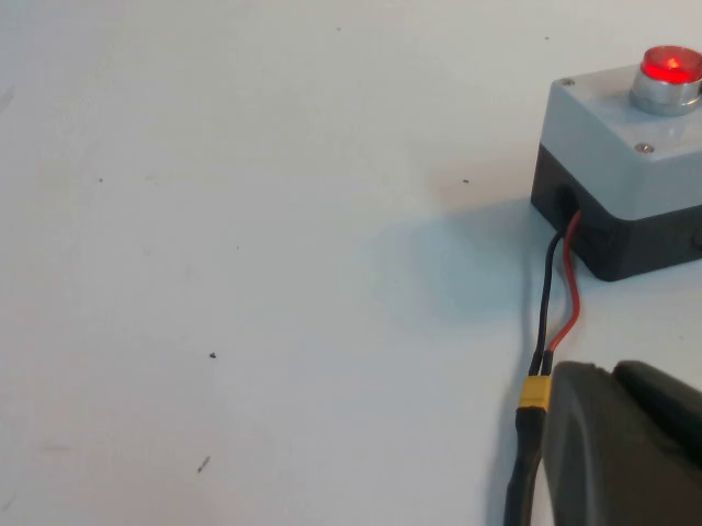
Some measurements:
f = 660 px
(1) Check the photo: how much farther is point (517, 160) than point (566, 269)?
Solution: 71mm
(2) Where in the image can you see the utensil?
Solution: not in the image
(3) Does point (565, 91) sit beyond the 500mm mark from the camera? (yes/no)
Solution: no
(4) Point to the yellow connector.
Solution: (534, 392)
